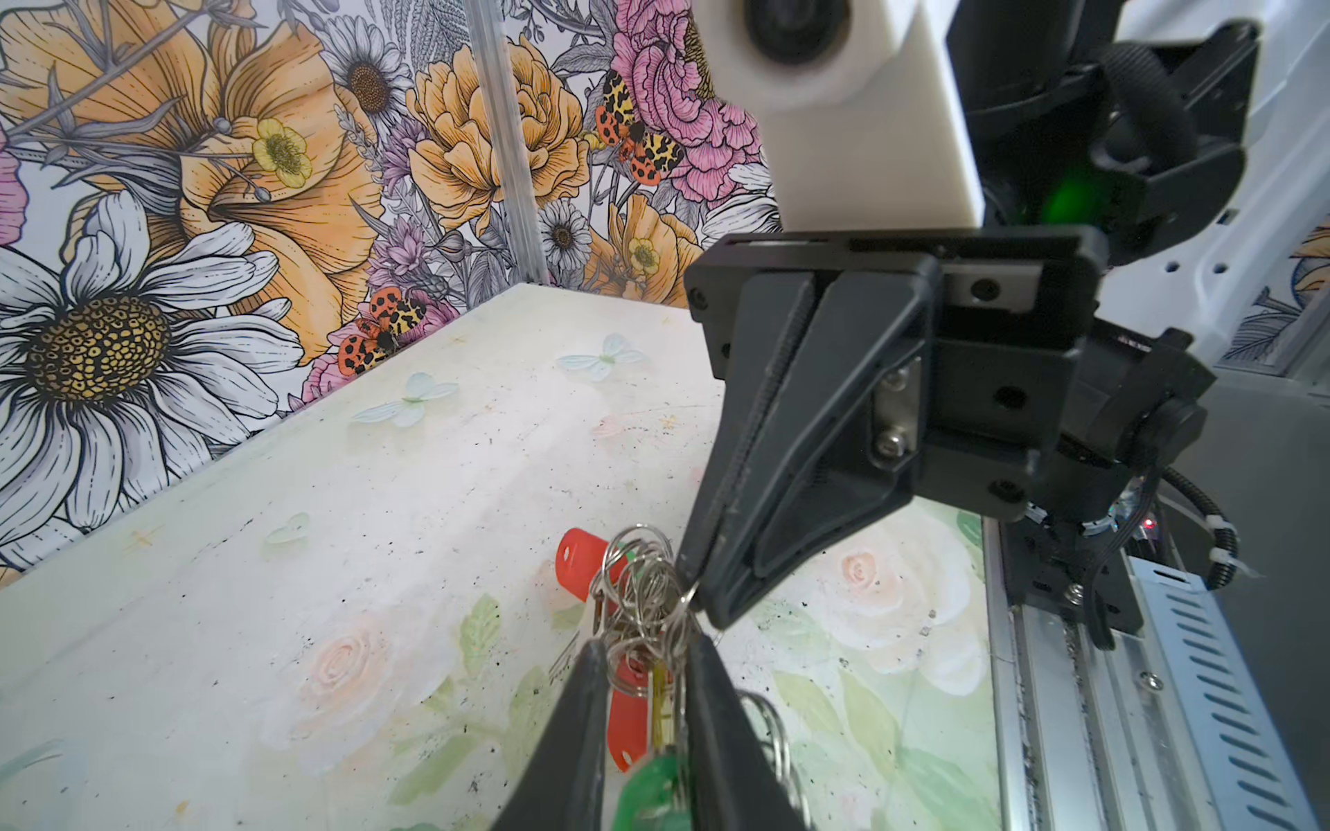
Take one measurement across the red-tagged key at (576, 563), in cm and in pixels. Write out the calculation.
Real size ≈ 4.5 cm
Opposite edges: (565, 588), (590, 534)
Apparent size = √((590 - 565)² + (588 - 534)²) = 60 px
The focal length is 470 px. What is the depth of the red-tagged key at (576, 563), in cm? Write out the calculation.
Distance = focal length × real size / apparent size = 470 × 4.5 / 60 = 35.2 cm
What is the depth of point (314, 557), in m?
0.390
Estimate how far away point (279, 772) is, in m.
0.270
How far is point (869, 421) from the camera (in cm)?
12.1
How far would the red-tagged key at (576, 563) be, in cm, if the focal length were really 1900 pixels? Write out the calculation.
Distance = focal length × real size / apparent size = 1900 × 4.5 / 60 = 142.5 cm
